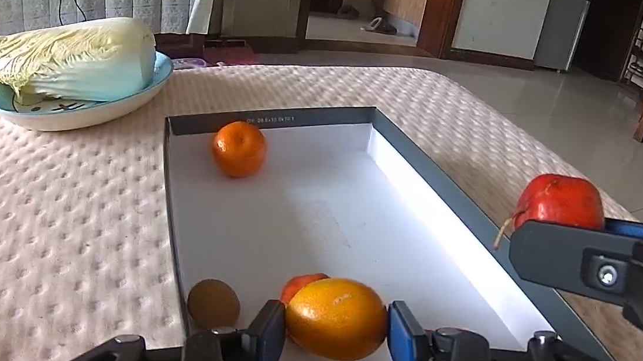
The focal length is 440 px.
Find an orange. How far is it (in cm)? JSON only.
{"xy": [336, 318], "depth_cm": 13.5}
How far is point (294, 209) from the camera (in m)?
0.293
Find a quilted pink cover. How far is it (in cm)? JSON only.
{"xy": [40, 236], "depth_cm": 23.4}
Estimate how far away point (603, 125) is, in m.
2.275
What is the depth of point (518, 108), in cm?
215.8
